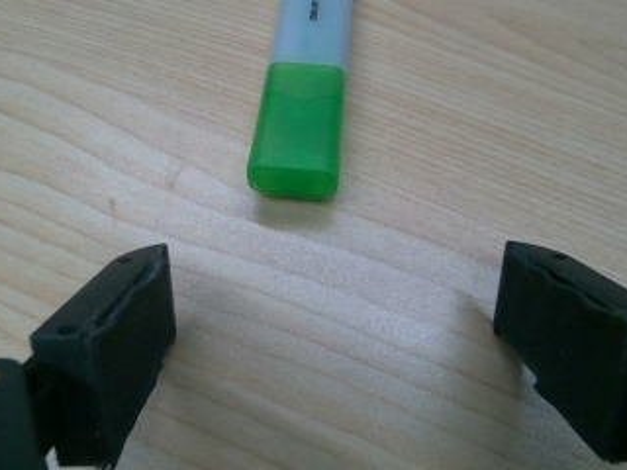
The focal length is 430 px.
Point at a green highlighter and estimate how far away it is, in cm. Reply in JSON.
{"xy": [292, 171], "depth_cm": 10.9}
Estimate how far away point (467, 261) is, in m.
0.11
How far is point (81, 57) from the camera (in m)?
0.15
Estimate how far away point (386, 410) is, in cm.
9.5
